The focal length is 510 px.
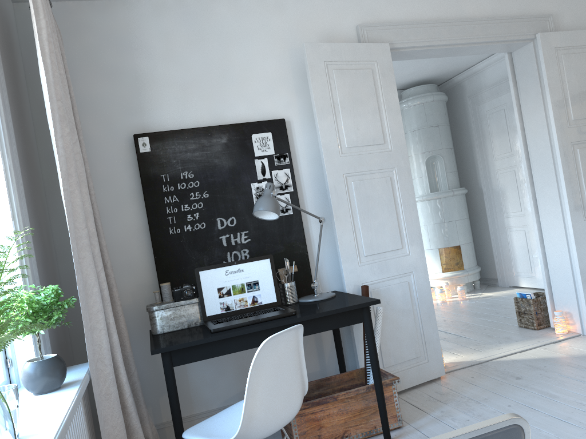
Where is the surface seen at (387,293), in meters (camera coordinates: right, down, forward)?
(0.62, 0.43, 3.35)

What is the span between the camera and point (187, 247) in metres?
3.07

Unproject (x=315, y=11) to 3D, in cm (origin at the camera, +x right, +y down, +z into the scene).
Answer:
(15, -148, 344)

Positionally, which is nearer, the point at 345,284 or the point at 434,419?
the point at 434,419

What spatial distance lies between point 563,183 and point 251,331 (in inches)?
110

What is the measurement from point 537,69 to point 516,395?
248 cm

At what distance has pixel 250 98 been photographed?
3284mm

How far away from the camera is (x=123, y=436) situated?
226cm

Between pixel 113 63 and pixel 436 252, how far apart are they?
4689mm

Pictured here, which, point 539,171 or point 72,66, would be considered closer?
point 72,66

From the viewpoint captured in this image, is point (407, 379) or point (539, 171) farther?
point (539, 171)

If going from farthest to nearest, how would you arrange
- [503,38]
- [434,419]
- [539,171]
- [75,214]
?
1. [539,171]
2. [503,38]
3. [434,419]
4. [75,214]

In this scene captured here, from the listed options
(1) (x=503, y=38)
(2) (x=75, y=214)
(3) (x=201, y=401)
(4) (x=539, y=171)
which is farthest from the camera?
(4) (x=539, y=171)

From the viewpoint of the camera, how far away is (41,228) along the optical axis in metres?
2.64

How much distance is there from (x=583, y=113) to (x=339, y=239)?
2300 millimetres

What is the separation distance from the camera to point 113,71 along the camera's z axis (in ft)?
10.0

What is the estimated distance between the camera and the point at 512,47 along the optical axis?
401 centimetres

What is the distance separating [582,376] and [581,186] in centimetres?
153

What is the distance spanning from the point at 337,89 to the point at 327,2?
0.67 meters

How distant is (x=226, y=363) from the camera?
3163mm

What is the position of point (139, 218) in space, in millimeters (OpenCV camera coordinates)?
(-926, -65, 3057)

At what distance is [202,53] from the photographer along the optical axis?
3211 millimetres

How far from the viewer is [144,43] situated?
3.11 meters
